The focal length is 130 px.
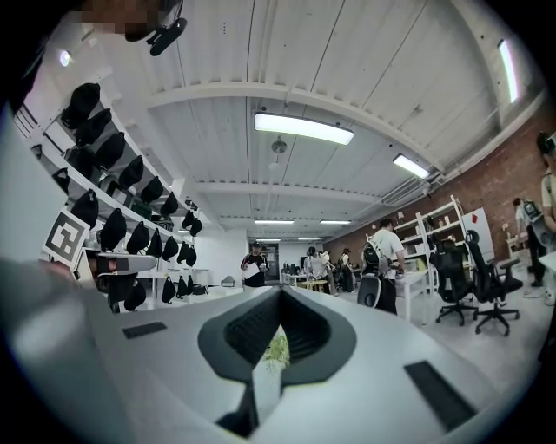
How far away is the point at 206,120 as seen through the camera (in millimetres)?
1342

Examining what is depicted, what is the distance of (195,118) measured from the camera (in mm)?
1266

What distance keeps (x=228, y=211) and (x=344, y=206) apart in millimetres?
3661

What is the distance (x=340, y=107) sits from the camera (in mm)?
1104

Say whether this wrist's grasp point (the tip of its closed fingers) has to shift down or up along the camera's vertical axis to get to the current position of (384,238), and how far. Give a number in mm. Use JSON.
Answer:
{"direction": "down", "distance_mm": 139}

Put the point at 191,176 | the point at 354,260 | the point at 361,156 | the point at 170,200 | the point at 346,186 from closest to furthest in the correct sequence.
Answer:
the point at 170,200 < the point at 361,156 < the point at 191,176 < the point at 346,186 < the point at 354,260

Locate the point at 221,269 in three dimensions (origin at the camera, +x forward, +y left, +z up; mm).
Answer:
(4593, 2297, -1766)

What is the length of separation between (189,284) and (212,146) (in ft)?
6.72

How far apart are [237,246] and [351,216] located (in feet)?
14.50

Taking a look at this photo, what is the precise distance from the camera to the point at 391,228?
1450mm

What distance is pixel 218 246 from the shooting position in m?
4.75

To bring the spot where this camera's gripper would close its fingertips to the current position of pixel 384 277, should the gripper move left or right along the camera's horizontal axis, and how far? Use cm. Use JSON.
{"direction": "right", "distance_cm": 121.3}

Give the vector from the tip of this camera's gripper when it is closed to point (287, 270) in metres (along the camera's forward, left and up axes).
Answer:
(4.793, -0.262, -1.772)

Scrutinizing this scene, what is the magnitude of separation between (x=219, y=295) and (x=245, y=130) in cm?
222.1

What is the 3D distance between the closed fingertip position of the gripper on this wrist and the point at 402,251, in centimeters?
177.2

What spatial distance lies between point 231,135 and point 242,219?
10.190 feet

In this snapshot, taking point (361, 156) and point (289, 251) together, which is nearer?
point (361, 156)

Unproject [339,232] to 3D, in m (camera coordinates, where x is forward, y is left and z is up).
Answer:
(4.786, -2.219, -0.376)

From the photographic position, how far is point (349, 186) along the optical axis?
9.662ft

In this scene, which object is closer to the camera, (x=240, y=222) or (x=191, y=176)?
(x=191, y=176)

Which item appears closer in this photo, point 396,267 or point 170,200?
point 170,200

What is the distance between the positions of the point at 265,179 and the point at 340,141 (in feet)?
5.50

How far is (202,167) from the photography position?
2.18 meters

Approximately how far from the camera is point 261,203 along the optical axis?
363.2cm

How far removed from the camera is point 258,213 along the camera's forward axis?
4285 millimetres

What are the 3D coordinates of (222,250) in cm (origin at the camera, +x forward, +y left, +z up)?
(475.9, 225.8, -105.0)

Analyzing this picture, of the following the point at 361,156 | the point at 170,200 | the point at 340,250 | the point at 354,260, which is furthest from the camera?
the point at 340,250
